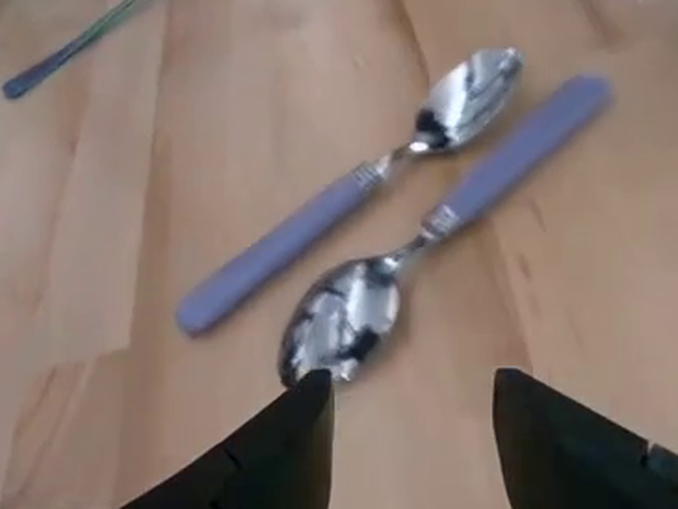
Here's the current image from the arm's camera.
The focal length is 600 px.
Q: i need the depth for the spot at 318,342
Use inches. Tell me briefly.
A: About 8.0 inches.
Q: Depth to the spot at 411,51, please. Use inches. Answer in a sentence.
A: The depth is 11.4 inches.
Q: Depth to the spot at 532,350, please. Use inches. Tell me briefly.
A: 7.2 inches or so.
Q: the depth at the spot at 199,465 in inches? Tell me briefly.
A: 2.7 inches.
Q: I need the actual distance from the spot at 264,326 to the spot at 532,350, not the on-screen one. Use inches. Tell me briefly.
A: Roughly 3.7 inches in a straight line.
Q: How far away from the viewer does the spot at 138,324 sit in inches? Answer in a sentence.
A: It's roughly 9.5 inches from the lens.
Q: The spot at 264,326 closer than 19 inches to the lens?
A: Yep.
